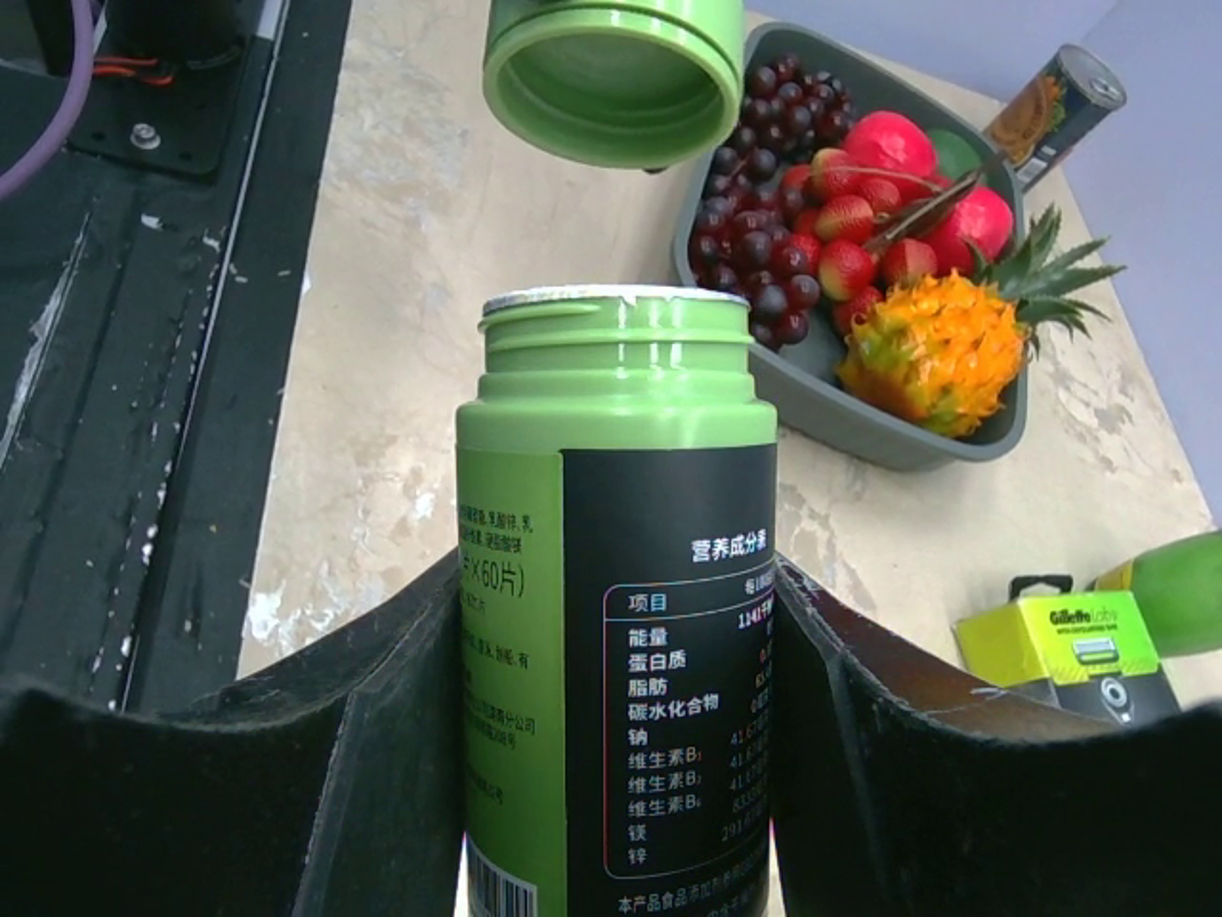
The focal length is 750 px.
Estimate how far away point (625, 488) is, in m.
0.094
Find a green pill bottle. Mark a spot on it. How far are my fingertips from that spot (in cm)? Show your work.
Where the fingertips would meet: pixel (618, 560), depth ≈ 14.9 cm
Green pill bottle: pixel (617, 438), depth ≈ 9.3 cm
Ahead = object depth − fingertip depth = 9.3 − 14.9 = -5.6 cm
Right of the fingertips ≈ 0.0 cm
Down from the fingertips ≈ -2.2 cm
Total distance = √(ahead² + right² + down²) = √((-5.6)² + 0.0² + (-2.2)²) = 6.0 cm
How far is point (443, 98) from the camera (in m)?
0.504
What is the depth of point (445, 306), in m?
0.433
